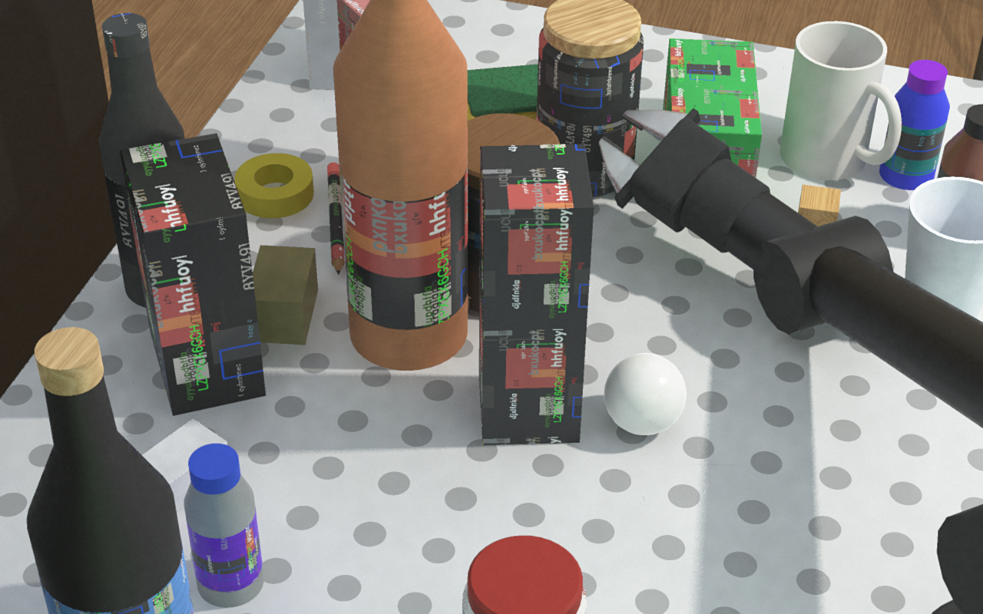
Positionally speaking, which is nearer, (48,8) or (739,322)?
(739,322)

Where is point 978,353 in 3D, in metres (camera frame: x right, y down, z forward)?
(0.283, 0.027, 0.993)

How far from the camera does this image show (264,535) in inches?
44.18

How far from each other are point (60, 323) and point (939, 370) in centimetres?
64.3

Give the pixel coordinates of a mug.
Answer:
(836, 102)

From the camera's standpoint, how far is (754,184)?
1260 millimetres

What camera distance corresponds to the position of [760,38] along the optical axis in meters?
3.138

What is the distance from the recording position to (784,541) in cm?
112.2

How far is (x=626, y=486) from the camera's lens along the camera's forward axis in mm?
1157

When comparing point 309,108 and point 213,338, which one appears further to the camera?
point 309,108

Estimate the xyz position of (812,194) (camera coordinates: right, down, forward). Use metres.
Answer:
(0.254, -0.089, 1.353)

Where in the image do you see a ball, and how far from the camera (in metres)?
(644, 394), 1.156 metres

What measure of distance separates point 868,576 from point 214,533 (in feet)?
1.368

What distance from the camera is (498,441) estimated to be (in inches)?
46.56

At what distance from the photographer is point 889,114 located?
1353mm

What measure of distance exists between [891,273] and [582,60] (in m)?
0.305

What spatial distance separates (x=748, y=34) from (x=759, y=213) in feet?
6.456

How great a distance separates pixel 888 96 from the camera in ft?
4.429

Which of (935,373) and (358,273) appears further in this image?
(358,273)
